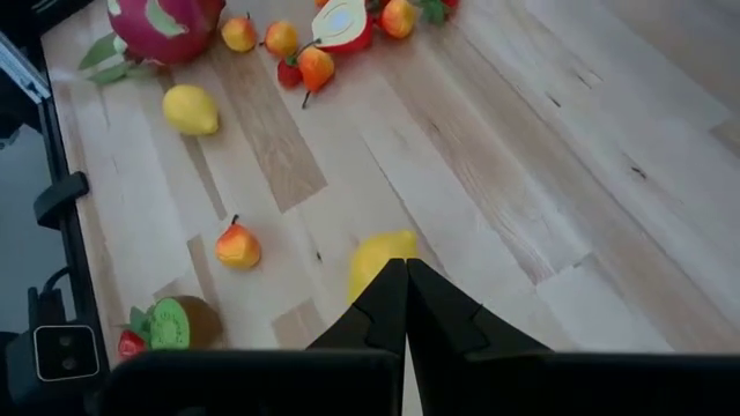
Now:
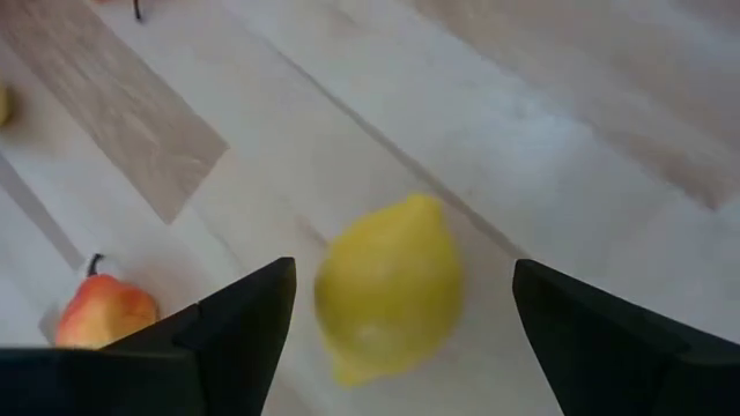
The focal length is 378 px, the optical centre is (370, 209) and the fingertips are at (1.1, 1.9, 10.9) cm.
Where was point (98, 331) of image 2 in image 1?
[238, 251]
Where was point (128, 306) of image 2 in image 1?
[252, 246]
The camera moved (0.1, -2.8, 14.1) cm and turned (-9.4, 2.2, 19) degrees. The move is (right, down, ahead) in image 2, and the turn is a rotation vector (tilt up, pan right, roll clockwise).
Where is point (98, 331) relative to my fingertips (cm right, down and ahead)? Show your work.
Same point in image 1: (238, 251)
Lens distortion: small
With the camera's turn undone = (238, 251) rotated by (9.4, -2.2, -19) degrees = (235, 233)
Disparity in x = 235 - 98 = 137 px
Pixels from centre = 235 - 370 = -135 px
Depth = (focal length × move right - pixels from centre × move ahead) / disparity = (378 × 0.1 - (-135) × 14.1) / 137 = (37.8 - (-1903.5)) / 137 = 1941.3 / 137 = 14.2 cm
Right of the camera = (x - centre x) × depth / focal length = (98 - 370) × 14.2 / 378 = -10.2 cm
Down from the camera = (y - centre y) × depth / focal length = (331 - 209) × 14.2 / 378 = 4.6 cm
Offset = (right, down, depth) - fingertips = (-10.2, 4.6, 14.2) - (1.1, 1.9, 10.9) = (-11.3, 2.7, 3.3) cm
Would closing now pinch that exact spot? no
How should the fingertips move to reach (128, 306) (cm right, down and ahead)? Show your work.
Same point in image 1: (252, 246)
Lens distortion: small
With the camera's turn undone = (252, 246) rotated by (9.4, -2.2, -19) degrees = (246, 224)
Disparity in x = 246 - 128 = 118 px
Pixels from centre = 246 - 370 = -124 px
Depth = (focal length × move right - pixels from centre × move ahead) / disparity = (378 × 0.1 - (-124) × 14.1) / 118 = (37.8 - (-1748.4)) / 118 = 1786.2 / 118 = 15.1 cm
Right of the camera = (x - centre x) × depth / focal length = (128 - 370) × 15.1 / 378 = -9.7 cm
Down from the camera = (y - centre y) × depth / focal length = (306 - 209) × 15.1 / 378 = 3.9 cm
Offset = (right, down, depth) - fingertips = (-9.7, 3.9, 15.1) - (1.1, 1.9, 10.9) = (-10.8, 2.0, 4.2) cm
Would closing now pinch that exact spot? no
